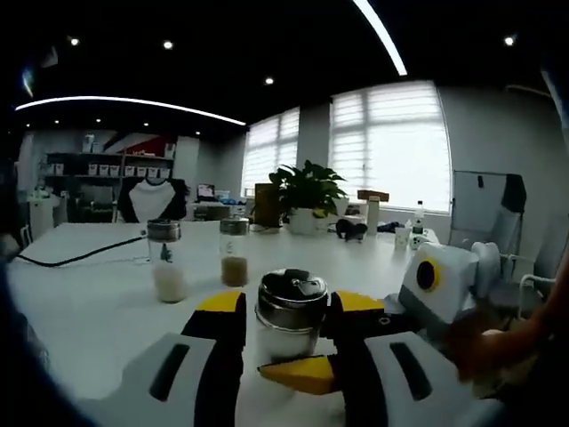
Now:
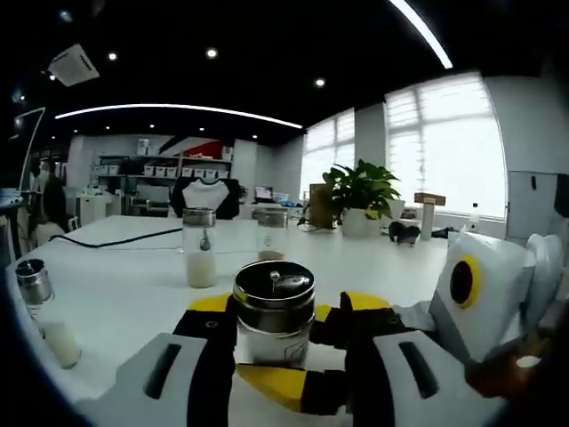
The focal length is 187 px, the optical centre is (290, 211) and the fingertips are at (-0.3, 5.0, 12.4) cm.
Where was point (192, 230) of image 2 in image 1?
[158, 244]
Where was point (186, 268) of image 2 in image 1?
[154, 283]
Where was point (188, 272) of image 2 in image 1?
[157, 287]
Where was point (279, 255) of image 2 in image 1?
[243, 261]
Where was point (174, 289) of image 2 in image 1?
[144, 307]
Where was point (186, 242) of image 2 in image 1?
[152, 256]
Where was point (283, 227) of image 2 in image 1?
[244, 234]
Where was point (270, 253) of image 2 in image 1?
[233, 260]
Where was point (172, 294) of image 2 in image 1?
[142, 312]
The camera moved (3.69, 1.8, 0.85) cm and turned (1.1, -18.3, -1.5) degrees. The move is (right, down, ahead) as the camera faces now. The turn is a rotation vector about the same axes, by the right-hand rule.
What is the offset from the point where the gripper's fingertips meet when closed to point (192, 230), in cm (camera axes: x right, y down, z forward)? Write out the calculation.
Match in image 1: (158, 244)
Lens distortion: too large to triangulate
Depth by eye ≈ 24.3 cm
Right of the camera ≈ -14.1 cm
Down from the camera ≈ 2.8 cm
Offset = (right, down, depth) − fingertips = (-14.1, 2.8, 24.3) − (-0.3, 5.0, 12.4) = (-13.8, -2.2, 11.9) cm
Would closing now pinch that exact spot? no
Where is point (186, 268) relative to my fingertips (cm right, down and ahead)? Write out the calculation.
Match in image 1: (154, 283)
Lens distortion: too large to triangulate
Depth by eye ≈ 25.0 cm
Right of the camera ≈ -16.3 cm
Down from the camera ≈ 8.8 cm
Offset = (right, down, depth) − fingertips = (-16.3, 8.8, 25.0) − (-0.3, 5.0, 12.4) = (-16.0, 3.8, 12.6) cm
Would closing now pinch that exact spot? no
